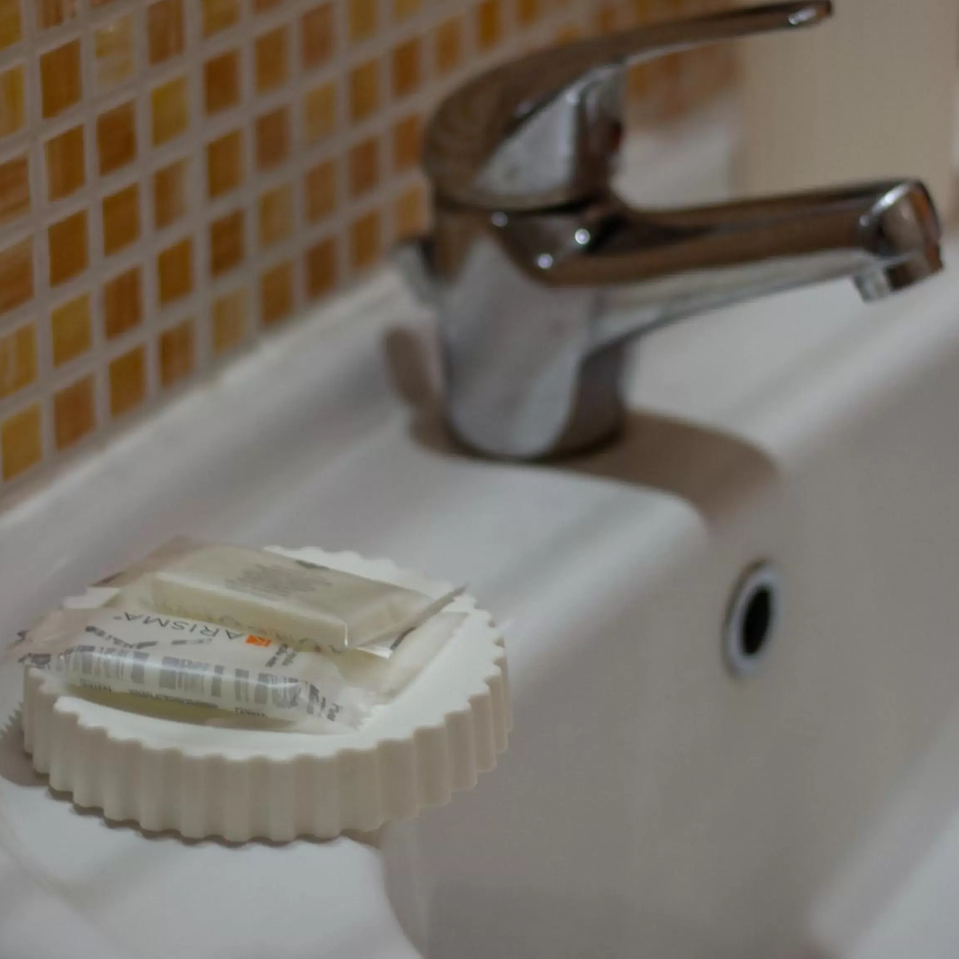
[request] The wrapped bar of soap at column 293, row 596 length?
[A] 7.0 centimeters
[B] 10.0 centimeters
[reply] [A] 7.0 centimeters
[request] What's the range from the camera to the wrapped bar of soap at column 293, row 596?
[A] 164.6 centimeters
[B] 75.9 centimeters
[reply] [B] 75.9 centimeters
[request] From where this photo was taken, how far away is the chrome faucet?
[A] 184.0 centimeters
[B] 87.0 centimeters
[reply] [B] 87.0 centimeters
